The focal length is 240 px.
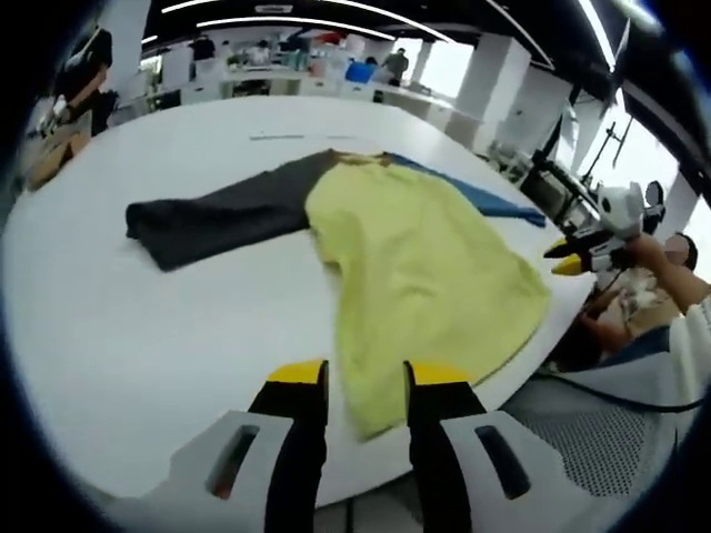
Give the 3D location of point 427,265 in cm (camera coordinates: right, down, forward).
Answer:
(7.2, 0.3, 26.9)

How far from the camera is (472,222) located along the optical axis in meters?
0.37

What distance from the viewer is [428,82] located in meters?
3.97

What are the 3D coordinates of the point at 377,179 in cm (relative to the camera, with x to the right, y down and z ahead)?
(2.0, -14.3, 38.4)

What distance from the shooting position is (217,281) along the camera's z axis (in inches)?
7.90

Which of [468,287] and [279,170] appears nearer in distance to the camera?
[468,287]

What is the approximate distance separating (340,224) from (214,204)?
0.16 m

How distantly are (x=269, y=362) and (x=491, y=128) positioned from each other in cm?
429.7

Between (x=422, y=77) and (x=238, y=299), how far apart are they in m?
5.91

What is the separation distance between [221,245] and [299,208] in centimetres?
10.8

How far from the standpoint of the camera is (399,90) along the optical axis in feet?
7.66

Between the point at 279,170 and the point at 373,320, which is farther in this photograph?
the point at 279,170

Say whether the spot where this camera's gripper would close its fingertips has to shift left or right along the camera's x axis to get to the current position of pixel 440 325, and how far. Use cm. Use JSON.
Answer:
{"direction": "right", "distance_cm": 7.6}

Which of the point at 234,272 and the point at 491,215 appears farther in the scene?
the point at 491,215

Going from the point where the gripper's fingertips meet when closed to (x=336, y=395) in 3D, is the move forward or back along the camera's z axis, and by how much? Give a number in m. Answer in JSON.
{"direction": "forward", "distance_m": 0.032}

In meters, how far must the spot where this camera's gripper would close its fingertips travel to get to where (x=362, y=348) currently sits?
0.07

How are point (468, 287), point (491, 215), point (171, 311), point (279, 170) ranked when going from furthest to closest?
point (491, 215), point (279, 170), point (468, 287), point (171, 311)

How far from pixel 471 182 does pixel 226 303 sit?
1.804 feet

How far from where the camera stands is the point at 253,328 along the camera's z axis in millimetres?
179

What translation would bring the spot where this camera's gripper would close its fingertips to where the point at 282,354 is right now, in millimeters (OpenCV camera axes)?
(-63, 22, 45)

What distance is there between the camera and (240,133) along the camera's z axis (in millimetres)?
429

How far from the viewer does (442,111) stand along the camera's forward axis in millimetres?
2439

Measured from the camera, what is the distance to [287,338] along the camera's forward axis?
0.18m

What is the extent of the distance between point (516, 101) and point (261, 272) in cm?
490.7

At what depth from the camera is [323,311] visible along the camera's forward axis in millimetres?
206

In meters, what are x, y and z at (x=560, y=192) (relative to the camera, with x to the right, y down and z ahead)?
(1.764, -0.641, 1.512)

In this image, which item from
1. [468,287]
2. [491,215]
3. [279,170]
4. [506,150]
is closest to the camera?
[468,287]
